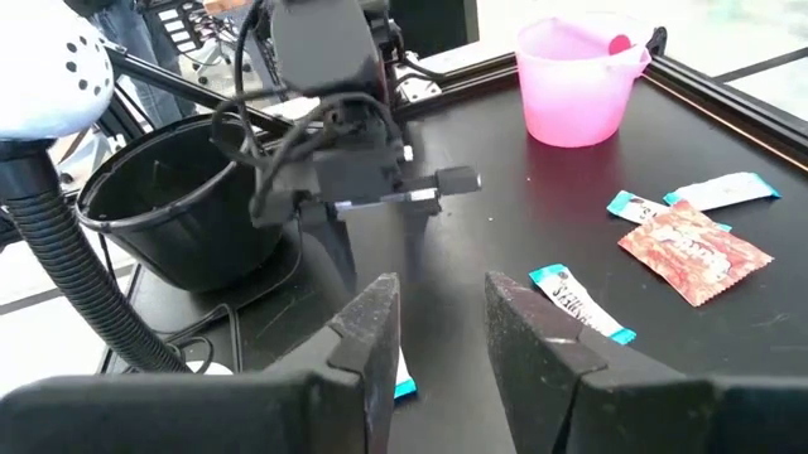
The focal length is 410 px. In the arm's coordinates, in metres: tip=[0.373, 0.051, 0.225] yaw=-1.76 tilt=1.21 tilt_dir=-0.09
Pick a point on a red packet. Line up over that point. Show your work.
Red packet: pixel (702, 259)
Spot straight below the gripper: below the image
Offset right in the image ≈ 0.194 m
Offset up in the image ≈ 0.166 m
Image right, in the arm's axes = (cos(yaw), sin(yaw)) = (cos(-1.76), sin(-1.76)) = (-0.188, -0.982)
Image up, in the arm's axes = (-sin(yaw), cos(yaw)) = (0.982, -0.188)
Move = offset right × image right + offset up × image up = 0.194 × (-0.188, -0.982) + 0.166 × (0.982, -0.188) = (0.127, -0.222) m
Goal = tip + move = (0.373, 0.051) + (0.127, -0.222) = (0.500, -0.171) m
Distance to move = √(0.127² + (-0.222)²) = 0.256 m
Lined up before moving (within 0.02 m)? 0.256 ≥ 0.02, so no
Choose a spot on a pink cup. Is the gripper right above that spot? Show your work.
Pink cup: pixel (576, 80)
Spot straight below the gripper: below the image
Offset right in the image ≈ 0.144 m
Offset up in the image ≈ 0.350 m
Image right, in the arm's axes = (cos(yaw), sin(yaw)) = (cos(-1.76), sin(-1.76)) = (-0.188, -0.982)
Image up, in the arm's axes = (-sin(yaw), cos(yaw)) = (0.982, -0.188)
Move = offset right × image right + offset up × image up = 0.144 × (-0.188, -0.982) + 0.350 × (0.982, -0.188) = (0.317, -0.207) m
Goal = tip + move = (0.373, 0.051) + (0.317, -0.207) = (0.690, -0.156) m
Distance to move = √(0.317² + (-0.207)²) = 0.379 m
Lined up (within 0.02 m)? 0.379 ≥ 0.02, so no
